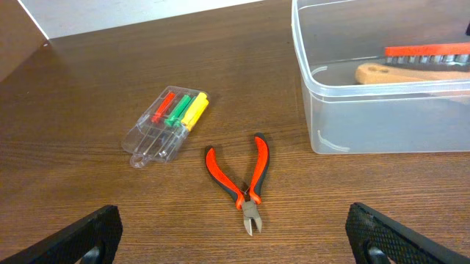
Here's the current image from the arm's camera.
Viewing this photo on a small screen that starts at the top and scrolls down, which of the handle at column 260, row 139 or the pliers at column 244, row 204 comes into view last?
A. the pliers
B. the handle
A
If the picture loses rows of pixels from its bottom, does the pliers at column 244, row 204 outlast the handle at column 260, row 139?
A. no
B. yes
A
